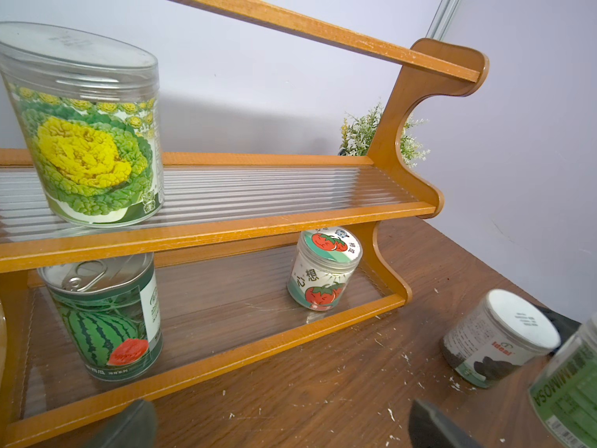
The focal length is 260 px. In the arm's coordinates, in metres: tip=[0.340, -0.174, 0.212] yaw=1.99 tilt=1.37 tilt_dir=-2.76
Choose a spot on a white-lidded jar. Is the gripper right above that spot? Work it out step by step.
White-lidded jar: pixel (500, 339)
Going straight down, the gripper lands: below the picture
Error right in the picture ≈ 0.297 m
Error up in the picture ≈ 0.147 m
Picture right, in the arm's axes = (cos(yaw), sin(yaw)) = (cos(1.99), sin(1.99)) = (-0.407, 0.913)
Picture up, in the arm's axes = (-sin(yaw), cos(yaw)) = (-0.913, -0.407)
Move = error right × picture right + error up × picture up = 0.297 × (-0.407, 0.913) + 0.147 × (-0.913, -0.407) = (-0.255, 0.211) m
Goal = tip + move = (0.340, -0.174) + (-0.255, 0.211) = (0.085, 0.037) m
Distance to move = √((-0.255)² + 0.211²) = 0.331 m
Lined up (within 0.02 m)? 0.331 ≥ 0.02, so no
